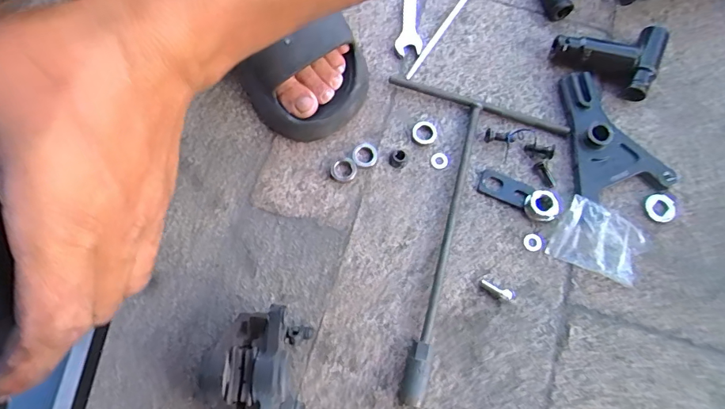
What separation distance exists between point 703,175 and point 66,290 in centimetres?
50.9

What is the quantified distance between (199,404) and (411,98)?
33.3 cm

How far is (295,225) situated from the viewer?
408 millimetres

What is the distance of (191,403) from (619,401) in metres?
0.354

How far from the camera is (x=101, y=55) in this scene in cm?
14.8

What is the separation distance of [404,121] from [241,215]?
0.589ft

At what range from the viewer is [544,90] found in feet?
1.478

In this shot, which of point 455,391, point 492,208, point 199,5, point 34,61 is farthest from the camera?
point 492,208

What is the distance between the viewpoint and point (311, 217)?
411 millimetres

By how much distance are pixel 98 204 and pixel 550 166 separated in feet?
1.278

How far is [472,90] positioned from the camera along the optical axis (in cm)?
44.4

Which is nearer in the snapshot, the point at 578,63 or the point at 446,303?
the point at 446,303

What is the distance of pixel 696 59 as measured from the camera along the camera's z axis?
45.9 centimetres

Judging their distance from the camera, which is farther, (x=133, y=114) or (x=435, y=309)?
(x=435, y=309)

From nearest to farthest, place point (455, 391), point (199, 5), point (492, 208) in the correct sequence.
point (199, 5), point (455, 391), point (492, 208)

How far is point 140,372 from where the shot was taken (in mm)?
370

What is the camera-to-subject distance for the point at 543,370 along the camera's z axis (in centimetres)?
37.7

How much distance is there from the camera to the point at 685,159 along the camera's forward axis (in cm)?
42.7

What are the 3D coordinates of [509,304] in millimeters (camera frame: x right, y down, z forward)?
(129, 88, 392)

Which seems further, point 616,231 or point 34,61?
point 616,231

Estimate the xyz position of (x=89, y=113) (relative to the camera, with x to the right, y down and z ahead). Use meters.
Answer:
(-0.088, -0.029, 0.144)

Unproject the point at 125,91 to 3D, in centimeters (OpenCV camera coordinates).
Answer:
(-8.1, -3.9, 15.4)

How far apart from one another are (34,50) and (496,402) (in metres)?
0.380
